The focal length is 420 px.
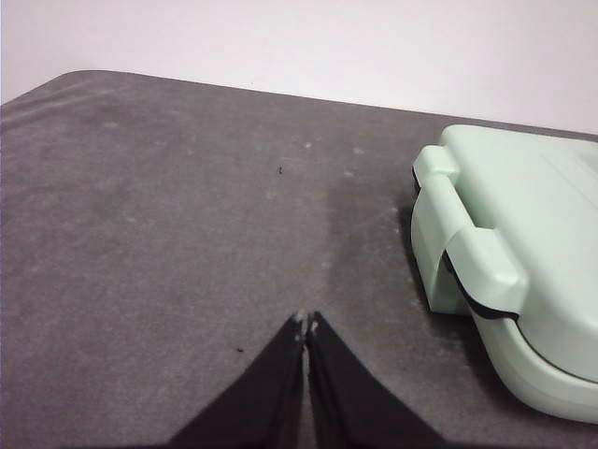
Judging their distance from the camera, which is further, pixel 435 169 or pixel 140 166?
pixel 140 166

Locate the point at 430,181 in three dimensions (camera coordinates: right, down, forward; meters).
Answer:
(0.093, -0.032, 0.319)

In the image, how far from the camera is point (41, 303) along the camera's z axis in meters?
0.268

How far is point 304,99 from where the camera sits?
2.228 ft

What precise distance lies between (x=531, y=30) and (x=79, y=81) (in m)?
0.678

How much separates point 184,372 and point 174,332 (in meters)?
0.031

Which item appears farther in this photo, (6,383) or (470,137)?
(470,137)

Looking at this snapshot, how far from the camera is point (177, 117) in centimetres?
55.4

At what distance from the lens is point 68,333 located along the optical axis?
251mm

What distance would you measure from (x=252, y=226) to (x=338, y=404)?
0.972 feet

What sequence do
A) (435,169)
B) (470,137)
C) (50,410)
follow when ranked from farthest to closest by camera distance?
1. (470,137)
2. (435,169)
3. (50,410)

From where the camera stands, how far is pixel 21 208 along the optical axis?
35.0cm

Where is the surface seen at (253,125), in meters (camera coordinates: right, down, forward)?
(-0.069, -0.131, 0.562)

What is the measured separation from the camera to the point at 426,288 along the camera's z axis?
0.303m

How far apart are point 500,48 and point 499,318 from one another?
57.2cm

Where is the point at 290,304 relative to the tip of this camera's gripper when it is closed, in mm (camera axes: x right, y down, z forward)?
(-12, 25, 169)

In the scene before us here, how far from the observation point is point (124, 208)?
14.41 inches

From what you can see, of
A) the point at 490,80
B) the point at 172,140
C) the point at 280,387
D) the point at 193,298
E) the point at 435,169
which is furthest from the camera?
the point at 490,80

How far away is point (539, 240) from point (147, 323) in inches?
9.19

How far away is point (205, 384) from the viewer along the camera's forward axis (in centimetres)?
23.4

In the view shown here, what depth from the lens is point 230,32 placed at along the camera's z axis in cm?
64.7

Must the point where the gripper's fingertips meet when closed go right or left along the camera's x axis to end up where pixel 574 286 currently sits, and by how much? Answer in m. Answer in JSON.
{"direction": "right", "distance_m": 0.125}

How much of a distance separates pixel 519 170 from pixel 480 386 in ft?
0.510

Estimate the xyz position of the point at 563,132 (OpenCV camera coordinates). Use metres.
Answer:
(0.406, -0.146, 0.671)

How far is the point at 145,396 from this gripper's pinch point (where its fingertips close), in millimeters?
145

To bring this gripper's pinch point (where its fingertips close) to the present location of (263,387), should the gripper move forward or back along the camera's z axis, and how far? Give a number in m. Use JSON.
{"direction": "back", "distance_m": 0.042}

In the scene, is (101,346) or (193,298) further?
(193,298)
